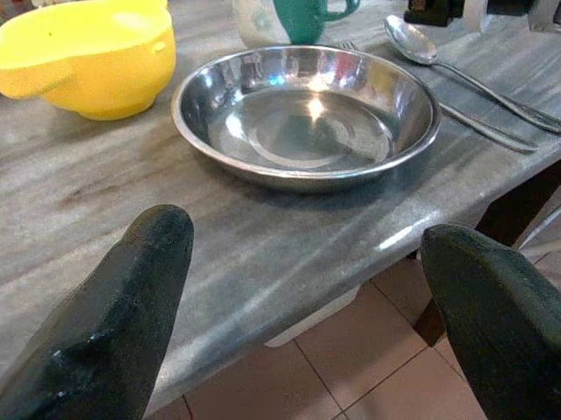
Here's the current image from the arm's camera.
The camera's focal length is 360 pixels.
Is it the plate at [306, 114] or the spoon at [422, 49] that's farther from the camera?
=> The spoon
What's the z-distance of the fork at [487, 131] from the camera?
=> 24.8cm
depth of the spot at pixel [447, 90]
=> 29.0cm
For this image, determine the depth of the spot at pixel [240, 109].
=> 24.9cm
distance from camera to the spot at pixel [203, 191]?
=> 20.4cm
